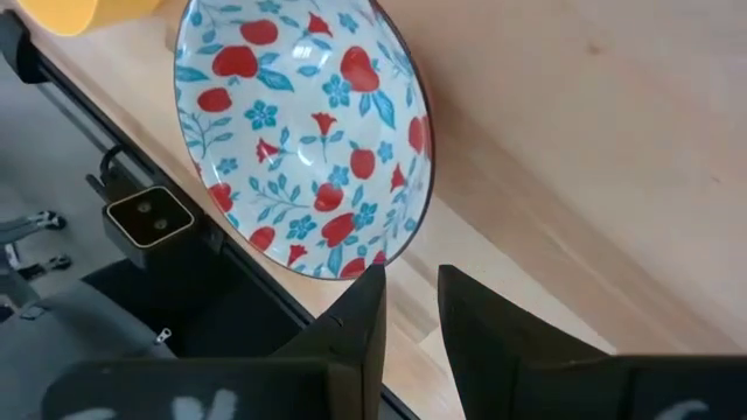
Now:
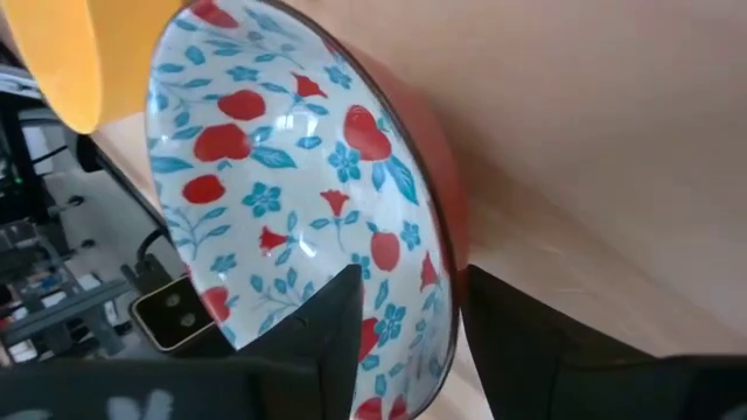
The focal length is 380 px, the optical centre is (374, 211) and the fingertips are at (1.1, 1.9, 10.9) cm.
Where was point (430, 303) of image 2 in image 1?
[399, 198]
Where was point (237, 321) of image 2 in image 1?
[239, 211]
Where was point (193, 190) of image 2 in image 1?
[206, 100]
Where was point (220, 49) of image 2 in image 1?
out of view
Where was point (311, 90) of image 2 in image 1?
[320, 28]
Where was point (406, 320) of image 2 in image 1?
[378, 212]
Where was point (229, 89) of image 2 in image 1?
[253, 17]
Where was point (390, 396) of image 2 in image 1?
[371, 253]
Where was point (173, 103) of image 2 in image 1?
[206, 21]
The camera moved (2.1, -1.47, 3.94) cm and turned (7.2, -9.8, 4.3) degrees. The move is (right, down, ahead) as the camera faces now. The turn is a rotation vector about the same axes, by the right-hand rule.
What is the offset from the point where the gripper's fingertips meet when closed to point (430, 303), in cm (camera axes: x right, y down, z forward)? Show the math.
Match in image 1: (399, 198)
Lens distortion: small
Without the rotation = (399, 198) rotated by (-7.2, 9.8, -4.3) degrees = (467, 242)
Parallax in y = 242 - 303 = -61 px
Pixels from centre = 242 - 211 = 31 px
Depth = (focal length * move down - pixels from centre * move ahead) / parallax = (380 * (-1.47) - 31 * 3.94) / (-61) = (-558.6 - 122.14) / (-61) = -680.74 / (-61) = 11.2 cm
Right of the camera = (x - centre x) * depth / focal length = (430 - 374) * 11.2 / 380 = 1.7 cm
Down from the camera = (y - centre y) * depth / focal length = (303 - 211) * 11.2 / 380 = 2.7 cm
From the fingertips = (right, down, depth) - fingertips = (1.7, 2.7, 11.2) - (1.1, 1.9, 10.9) = (0.6, 0.8, 0.3) cm
Would closing now pinch that exact spot? yes
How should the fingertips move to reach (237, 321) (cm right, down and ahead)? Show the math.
Match in image 1: (239, 211)
Lens distortion: small
Without the rotation = (239, 211) rotated by (-7.2, 9.8, -4.3) degrees = (310, 265)
Parallax in x = 310 - 237 = 73 px
Pixels from centre = 310 - 374 = -64 px
Depth = (focal length * move right - pixels from centre * move ahead) / parallax = (380 * 2.1 - (-64) * 3.94) / 73 = (798 - (-252.16)) / 73 = 1050.16 / 73 = 14.4 cm
Right of the camera = (x - centre x) * depth / focal length = (237 - 374) * 14.4 / 380 = -5.2 cm
Down from the camera = (y - centre y) * depth / focal length = (321 - 211) * 14.4 / 380 = 4.2 cm
From the fingertips = (right, down, depth) - fingertips = (-5.2, 4.2, 14.4) - (1.1, 1.9, 10.9) = (-6.3, 2.3, 3.5) cm
Would closing now pinch that exact spot? no
